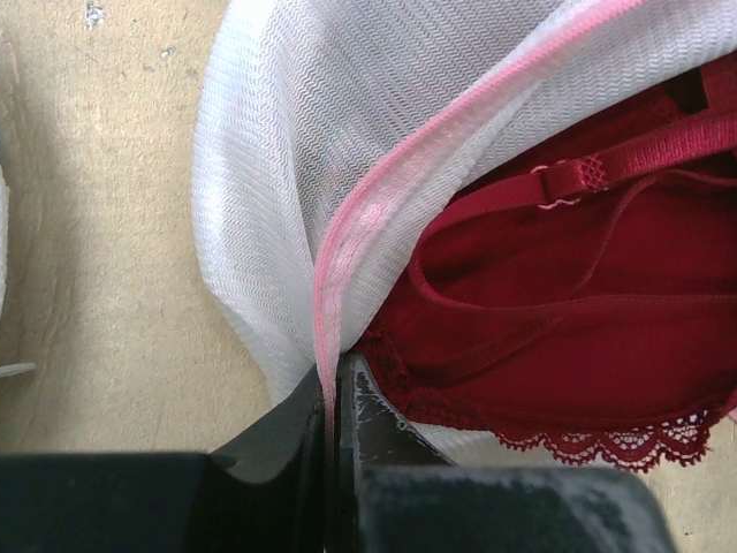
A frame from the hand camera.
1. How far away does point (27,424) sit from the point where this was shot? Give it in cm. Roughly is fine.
Close to 13 centimeters.
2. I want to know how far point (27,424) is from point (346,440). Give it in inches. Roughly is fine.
My estimate is 4 inches.
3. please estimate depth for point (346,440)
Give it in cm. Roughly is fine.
9 centimeters.
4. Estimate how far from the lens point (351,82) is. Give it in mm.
130 millimeters, roughly.
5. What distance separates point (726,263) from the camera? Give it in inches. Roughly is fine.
5 inches or so.
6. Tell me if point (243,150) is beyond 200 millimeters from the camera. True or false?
False
